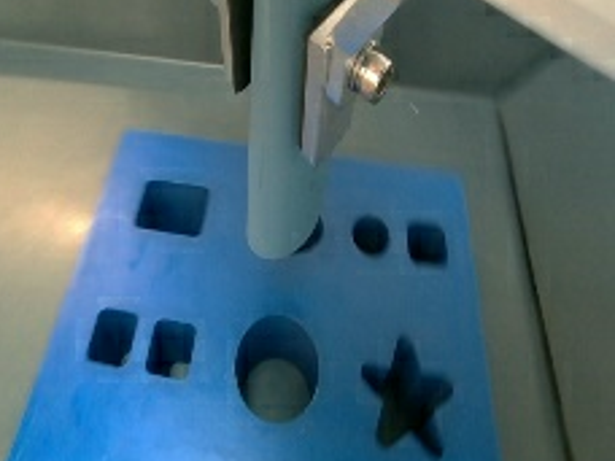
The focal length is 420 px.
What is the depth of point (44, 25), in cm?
40.9
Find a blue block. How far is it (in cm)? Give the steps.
Location: (136, 413)
Endpoints: (55, 332), (481, 332)
Span in the image = 481 - 55 = 426 px
Physical span ≈ 23.1 cm
Depth = focal length × physical span / span in the image = 420 × 23.1 / 426 = 22.8 cm
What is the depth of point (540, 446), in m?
0.245
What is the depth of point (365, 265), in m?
0.245
